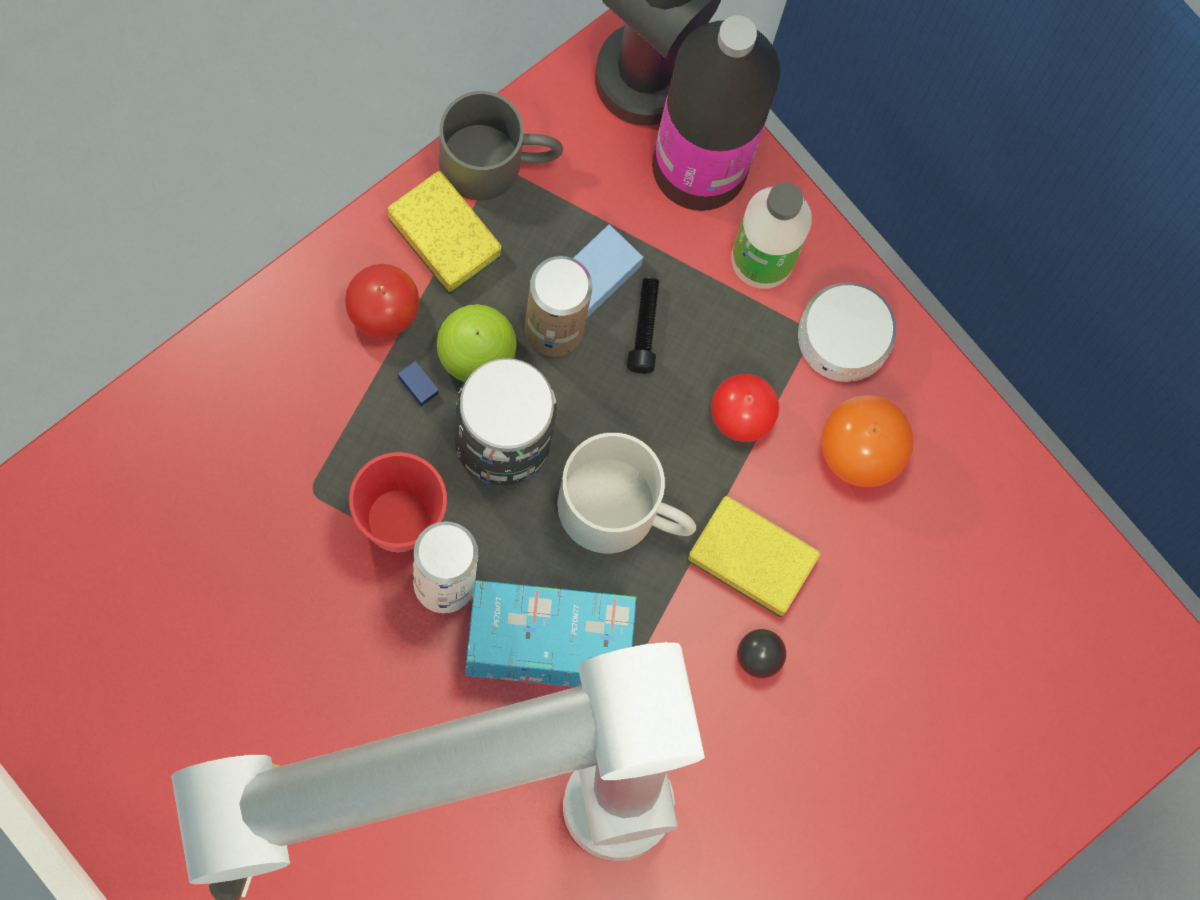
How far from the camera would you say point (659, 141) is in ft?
8.29

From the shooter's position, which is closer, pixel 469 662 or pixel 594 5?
pixel 469 662

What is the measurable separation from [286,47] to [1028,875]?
143.3cm

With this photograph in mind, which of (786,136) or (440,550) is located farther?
(786,136)

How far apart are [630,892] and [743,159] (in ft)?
2.10

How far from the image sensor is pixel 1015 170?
2.90 metres

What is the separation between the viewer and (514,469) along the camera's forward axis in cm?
245.6

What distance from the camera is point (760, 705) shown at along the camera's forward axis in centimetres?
248.1

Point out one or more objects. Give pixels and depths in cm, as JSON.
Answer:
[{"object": "box", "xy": [608, 264], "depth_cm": 254.2}]

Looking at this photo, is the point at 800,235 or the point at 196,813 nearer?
the point at 196,813

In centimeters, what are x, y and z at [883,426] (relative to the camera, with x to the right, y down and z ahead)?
(24.6, -2.0, 247.4)

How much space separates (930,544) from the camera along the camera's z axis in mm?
2527

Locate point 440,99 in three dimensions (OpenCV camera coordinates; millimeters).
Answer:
(-187, -412, 3351)

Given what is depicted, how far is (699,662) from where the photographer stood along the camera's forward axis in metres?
2.49

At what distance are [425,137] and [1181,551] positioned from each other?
0.99 metres

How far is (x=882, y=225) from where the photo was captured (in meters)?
3.32

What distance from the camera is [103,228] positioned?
3.29 m

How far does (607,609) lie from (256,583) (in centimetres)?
31.1
